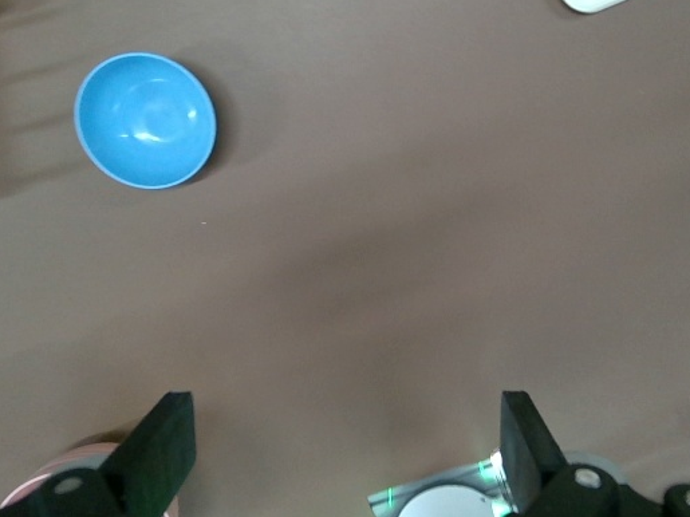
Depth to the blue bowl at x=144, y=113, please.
554 mm
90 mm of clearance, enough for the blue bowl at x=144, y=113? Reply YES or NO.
NO
